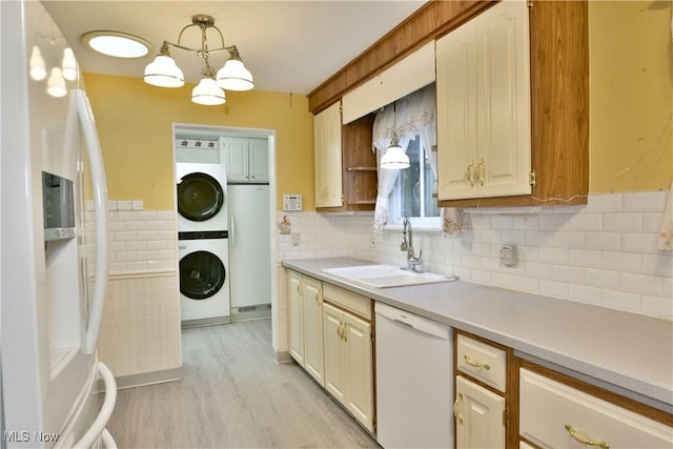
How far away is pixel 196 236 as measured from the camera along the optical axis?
4574mm

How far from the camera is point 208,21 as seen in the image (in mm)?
2184

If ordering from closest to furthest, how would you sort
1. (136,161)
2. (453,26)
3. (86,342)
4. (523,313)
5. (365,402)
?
(86,342), (523,313), (453,26), (365,402), (136,161)

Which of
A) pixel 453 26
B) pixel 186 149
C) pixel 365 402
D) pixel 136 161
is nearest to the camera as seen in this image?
pixel 453 26

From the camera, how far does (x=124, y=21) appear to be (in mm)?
2184

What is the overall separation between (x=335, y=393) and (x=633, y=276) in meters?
1.86

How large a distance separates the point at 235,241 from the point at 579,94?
3.99m

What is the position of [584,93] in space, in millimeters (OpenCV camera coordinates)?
(988, -524, 1553)

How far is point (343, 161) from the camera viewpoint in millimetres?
3111

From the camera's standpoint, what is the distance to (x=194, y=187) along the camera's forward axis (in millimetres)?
4582

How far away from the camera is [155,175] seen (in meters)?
3.15

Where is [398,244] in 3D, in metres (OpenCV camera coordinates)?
(0.46, 0.15, 2.93)

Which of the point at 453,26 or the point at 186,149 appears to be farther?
the point at 186,149

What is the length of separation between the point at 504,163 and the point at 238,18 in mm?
1639

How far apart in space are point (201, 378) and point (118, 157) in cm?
191

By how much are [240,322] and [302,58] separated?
330 cm

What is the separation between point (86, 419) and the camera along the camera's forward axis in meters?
1.00

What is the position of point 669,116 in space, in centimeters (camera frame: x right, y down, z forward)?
(113, -37, 132)

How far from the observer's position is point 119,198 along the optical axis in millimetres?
3057

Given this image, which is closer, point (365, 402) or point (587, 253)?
point (587, 253)

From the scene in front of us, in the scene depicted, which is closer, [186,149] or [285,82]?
[285,82]

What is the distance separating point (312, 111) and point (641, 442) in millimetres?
3265

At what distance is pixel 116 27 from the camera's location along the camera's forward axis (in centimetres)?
225
